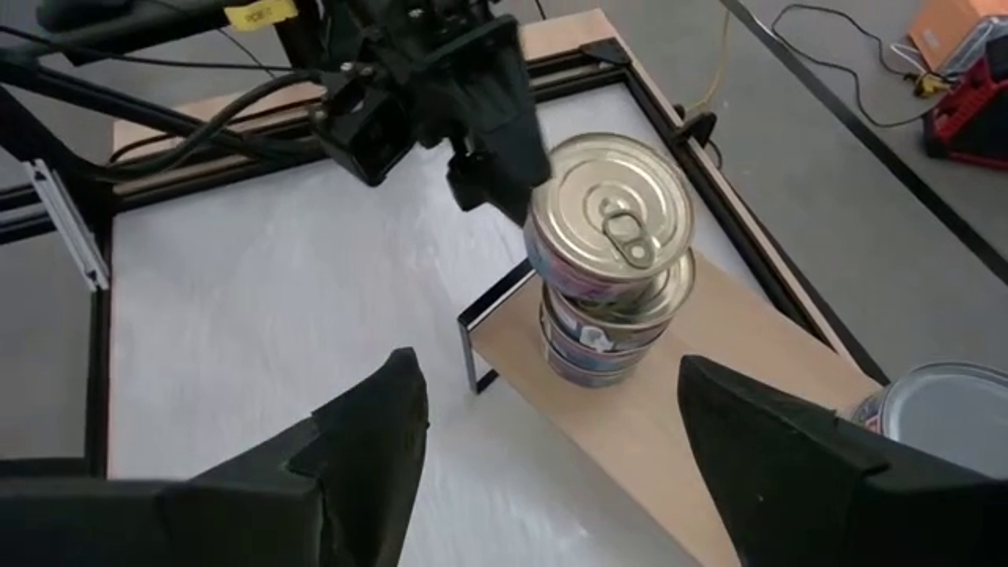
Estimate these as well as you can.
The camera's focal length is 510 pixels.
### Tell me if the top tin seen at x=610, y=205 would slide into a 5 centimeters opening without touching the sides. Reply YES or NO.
NO

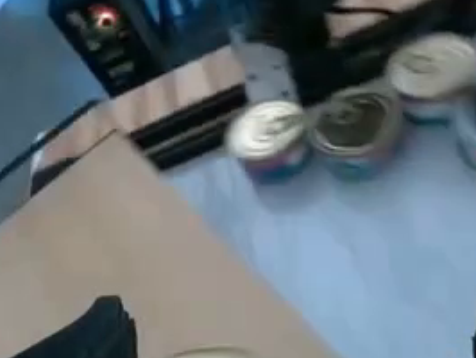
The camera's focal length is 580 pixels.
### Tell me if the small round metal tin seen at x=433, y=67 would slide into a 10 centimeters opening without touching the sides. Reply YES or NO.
YES

